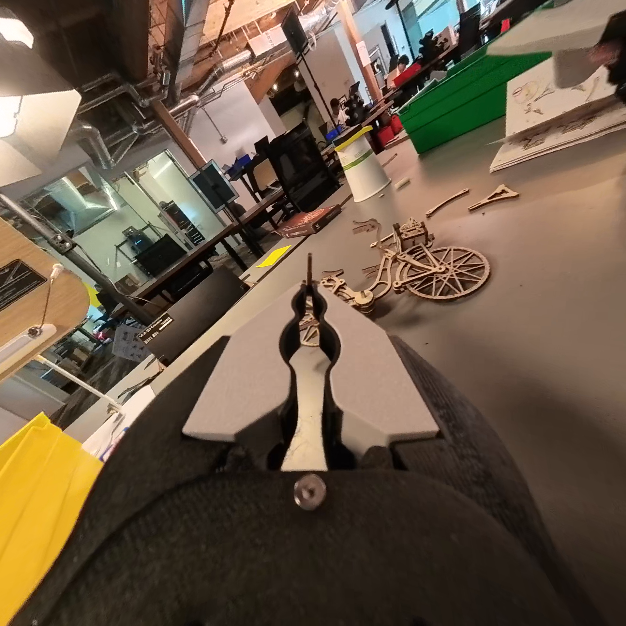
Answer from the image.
In camera coordinates, the green bin located at [457, 95] has a depth of 49.0 centimeters.
In camera coordinates, the yellow bin located at [33, 508] has a depth of 18.4 centimeters.
In camera coordinates, the upturned white cup located at [362, 169] has a depth of 54.8 centimeters.
In camera coordinates, the dark red box located at [308, 222] has a depth of 63.4 centimeters.
In camera coordinates, the grey table located at [508, 338] has a depth of 16.2 centimeters.
In camera coordinates, the partly built wooden bicycle model located at [423, 271] has a depth of 23.6 centimeters.
Of the surface at [166, 75] and the surface at [539, 455], the one nearer the lens is the surface at [539, 455].
